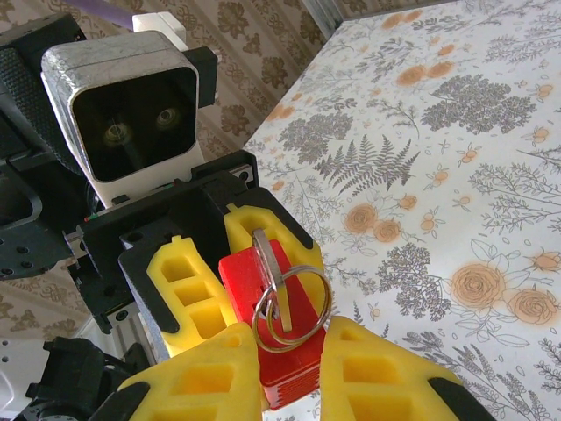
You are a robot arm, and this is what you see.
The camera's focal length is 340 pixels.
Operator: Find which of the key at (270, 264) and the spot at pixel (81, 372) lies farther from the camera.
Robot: The spot at pixel (81, 372), it's more distant.
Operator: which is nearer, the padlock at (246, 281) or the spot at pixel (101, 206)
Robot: It looks like the padlock at (246, 281) is nearer.
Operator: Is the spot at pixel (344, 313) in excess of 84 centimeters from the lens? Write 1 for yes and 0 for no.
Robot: 0
